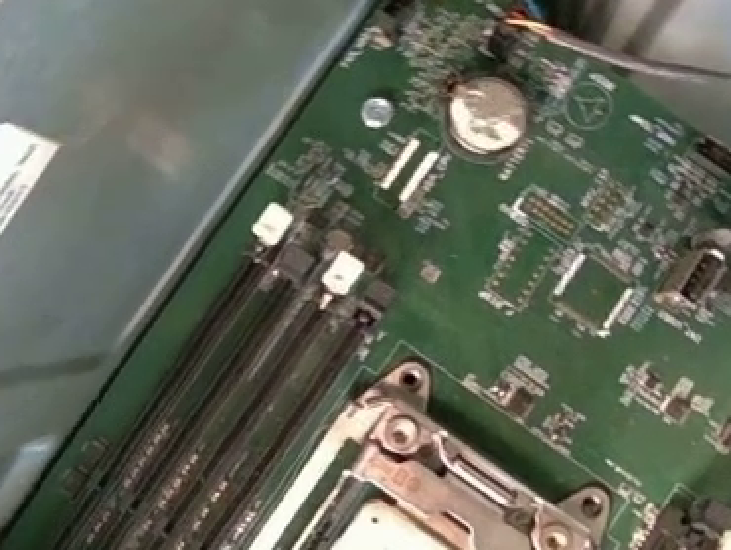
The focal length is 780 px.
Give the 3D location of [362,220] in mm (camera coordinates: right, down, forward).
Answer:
(-1, -14, 203)

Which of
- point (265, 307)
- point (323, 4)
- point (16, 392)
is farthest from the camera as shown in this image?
point (265, 307)

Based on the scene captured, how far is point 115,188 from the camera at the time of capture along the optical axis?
131mm

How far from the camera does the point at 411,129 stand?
0.670 feet

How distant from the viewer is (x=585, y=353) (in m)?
0.201

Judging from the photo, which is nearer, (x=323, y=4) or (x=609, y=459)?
(x=323, y=4)

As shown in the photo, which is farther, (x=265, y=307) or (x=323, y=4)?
(x=265, y=307)

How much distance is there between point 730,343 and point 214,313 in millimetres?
132

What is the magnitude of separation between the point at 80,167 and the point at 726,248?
0.159 m

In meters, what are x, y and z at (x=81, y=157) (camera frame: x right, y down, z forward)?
(-0.041, -0.017, 0.111)

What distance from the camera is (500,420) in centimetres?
20.0

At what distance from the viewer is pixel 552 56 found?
0.206m

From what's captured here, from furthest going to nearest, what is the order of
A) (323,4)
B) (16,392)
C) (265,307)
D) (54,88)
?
(265,307) → (323,4) → (16,392) → (54,88)

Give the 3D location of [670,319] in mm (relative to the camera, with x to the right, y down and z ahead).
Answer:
(79, 11, 202)

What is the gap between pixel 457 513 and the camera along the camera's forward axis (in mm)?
192

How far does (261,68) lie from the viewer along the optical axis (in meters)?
0.163

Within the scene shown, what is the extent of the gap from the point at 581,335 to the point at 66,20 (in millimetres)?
152

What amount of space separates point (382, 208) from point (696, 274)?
0.259ft

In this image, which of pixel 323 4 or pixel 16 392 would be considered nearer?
pixel 16 392

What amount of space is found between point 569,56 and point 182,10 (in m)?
0.125

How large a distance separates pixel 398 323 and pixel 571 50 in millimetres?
85

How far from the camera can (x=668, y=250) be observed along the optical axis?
0.203 m

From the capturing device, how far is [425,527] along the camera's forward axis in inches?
7.57
